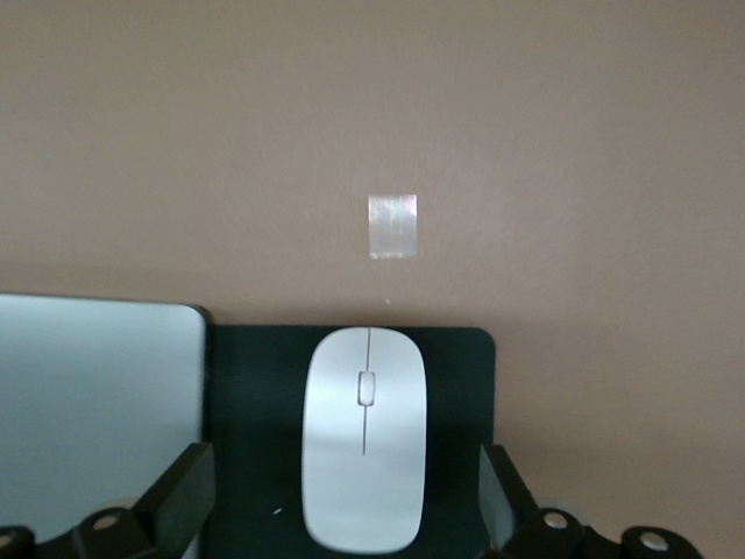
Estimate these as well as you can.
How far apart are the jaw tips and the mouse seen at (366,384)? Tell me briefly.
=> Roughly 47 millimetres.
